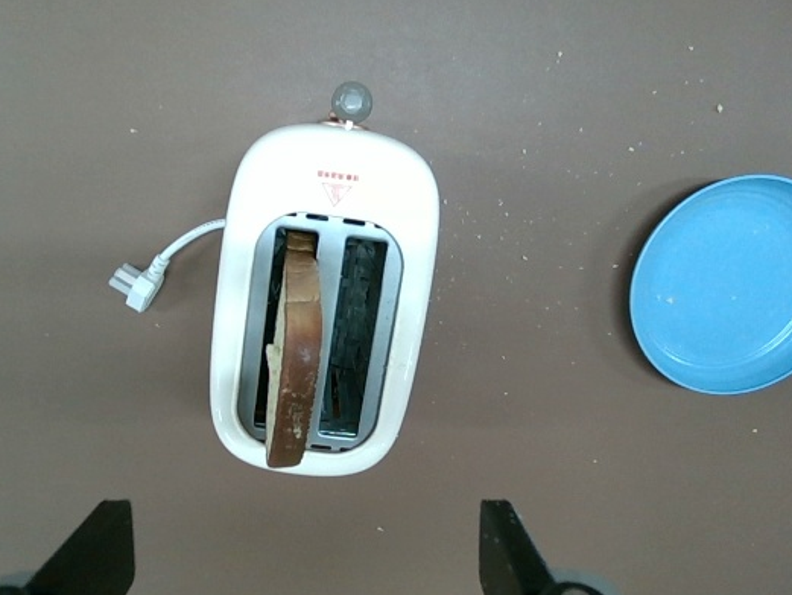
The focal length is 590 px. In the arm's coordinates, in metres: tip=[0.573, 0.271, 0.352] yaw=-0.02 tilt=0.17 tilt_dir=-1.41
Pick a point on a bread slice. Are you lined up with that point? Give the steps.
Bread slice: pixel (291, 355)
Going straight down, the gripper lands at: (316, 353)
Offset right in the picture ≈ -0.012 m
Offset up in the picture ≈ 0.000 m
Picture right, in the arm's axes = (cos(yaw), sin(yaw)) = (cos(-0.02), sin(-0.02)) = (1.000, -0.020)
Picture up, in the arm's axes = (-sin(yaw), cos(yaw)) = (0.020, 1.000)
Move = offset right × picture right + offset up × picture up = -0.012 × (1.000, -0.020) + 0.000 × (0.020, 1.000) = (-0.012, 0.000) m
Target = tip + move = (0.573, 0.271) + (-0.012, 0.000) = (0.561, 0.271) m
Distance to move = √((-0.012)² + 0.000²) = 0.012 m
Lined up (within 0.02 m)? 0.012 < 0.02, so yes
